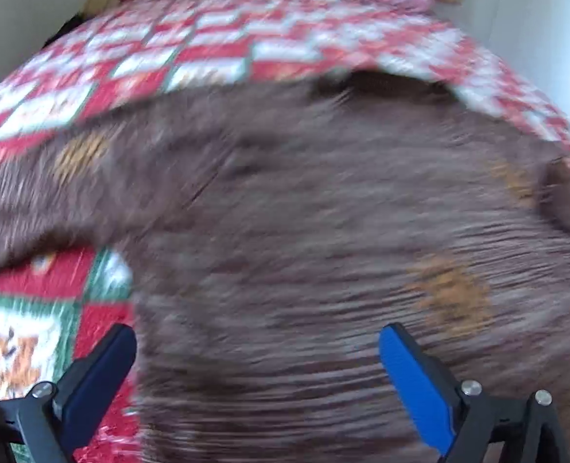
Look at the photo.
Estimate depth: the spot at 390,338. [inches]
4.0
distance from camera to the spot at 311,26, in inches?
19.5
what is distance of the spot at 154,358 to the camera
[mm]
118
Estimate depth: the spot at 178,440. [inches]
3.8
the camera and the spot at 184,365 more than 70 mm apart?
Yes
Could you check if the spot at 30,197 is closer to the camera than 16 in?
Yes
